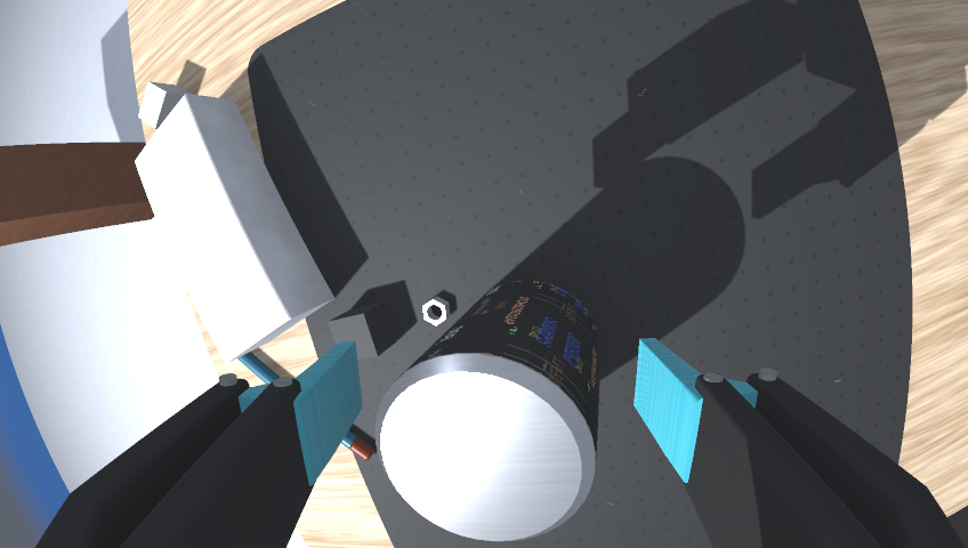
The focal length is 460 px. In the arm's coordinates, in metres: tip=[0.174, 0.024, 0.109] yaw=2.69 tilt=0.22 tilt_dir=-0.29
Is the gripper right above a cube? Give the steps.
Cube: at (364, 330)
Going straight down, the gripper lands at: (540, 297)
Gap right in the picture: about -0.089 m
Gap up in the picture: about -0.018 m
Picture right, in the arm's axes = (cos(yaw), sin(yaw)) = (cos(2.69), sin(2.69)) = (-0.900, 0.436)
Picture up, in the arm's axes = (-sin(yaw), cos(yaw)) = (-0.436, -0.900)
Move = gap right * picture right + gap up * picture up = -0.089 * (-0.900, 0.436) + (-0.018) * (-0.436, -0.900) = (0.088, -0.023) m
Target = tip + move = (0.174, 0.024) + (0.088, -0.023) = (0.262, 0.001) m
Length of the move = sqrt(0.088^2 + (-0.023)^2) = 0.091 m
Lined up (within 0.02 m)? 0.091 >= 0.02, so no
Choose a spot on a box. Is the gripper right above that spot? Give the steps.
Box: at (227, 226)
Going straight down, the gripper lands at: (540, 297)
Gap right in the picture: about -0.161 m
Gap up in the picture: about 0.041 m
Picture right, in the arm's axes = (cos(yaw), sin(yaw)) = (cos(2.69), sin(2.69)) = (-0.900, 0.436)
Picture up, in the arm's axes = (-sin(yaw), cos(yaw)) = (-0.436, -0.900)
Move = gap right * picture right + gap up * picture up = -0.161 * (-0.900, 0.436) + 0.041 * (-0.436, -0.900) = (0.127, -0.107) m
Target = tip + move = (0.174, 0.024) + (0.127, -0.107) = (0.301, -0.083) m
Length of the move = sqrt(0.127^2 + (-0.107)^2) = 0.166 m
Lined up (within 0.02 m)? 0.166 >= 0.02, so no
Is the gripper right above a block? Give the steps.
Block: at (159, 102)
Going straight down, the gripper lands at: (540, 297)
Gap right in the picture: about -0.249 m
Gap up in the picture: about 0.126 m
Picture right, in the arm's axes = (cos(yaw), sin(yaw)) = (cos(2.69), sin(2.69)) = (-0.900, 0.436)
Picture up, in the arm's axes = (-sin(yaw), cos(yaw)) = (-0.436, -0.900)
Move = gap right * picture right + gap up * picture up = -0.249 * (-0.900, 0.436) + 0.126 * (-0.436, -0.900) = (0.169, -0.222) m
Target = tip + move = (0.174, 0.024) + (0.169, -0.222) = (0.343, -0.198) m
Length of the move = sqrt(0.169^2 + (-0.222)^2) = 0.279 m
Lined up (within 0.02 m)? 0.279 >= 0.02, so no
